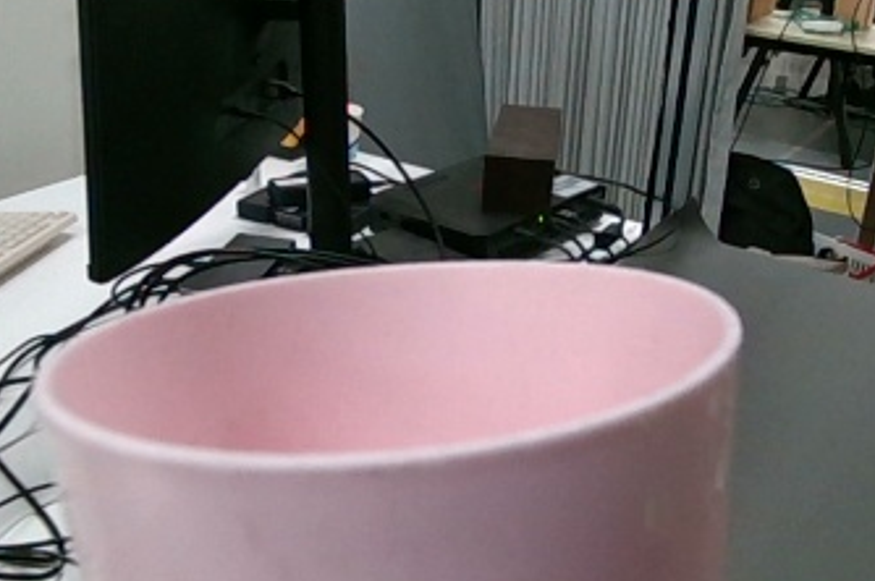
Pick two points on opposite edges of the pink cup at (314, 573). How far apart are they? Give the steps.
True size: about 6.0 cm
Edges: (85, 573), (721, 573)
Apparent size = 721 - 85 = 636 px
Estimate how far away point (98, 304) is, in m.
1.019
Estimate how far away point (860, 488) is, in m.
0.811
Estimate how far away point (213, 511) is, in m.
0.079
